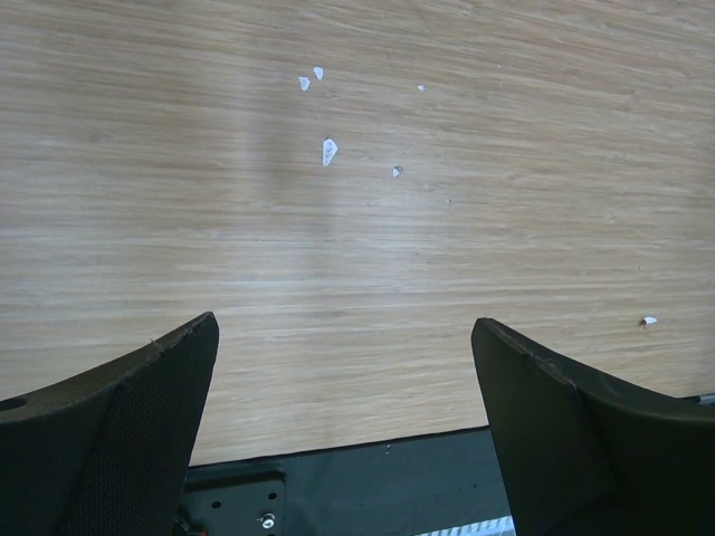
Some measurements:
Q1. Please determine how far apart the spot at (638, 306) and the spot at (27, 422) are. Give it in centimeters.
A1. Approximately 45.3 cm.

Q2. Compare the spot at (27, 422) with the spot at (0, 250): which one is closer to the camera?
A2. The spot at (27, 422) is closer.

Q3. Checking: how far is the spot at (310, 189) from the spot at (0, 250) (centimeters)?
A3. Close to 17.1 cm.

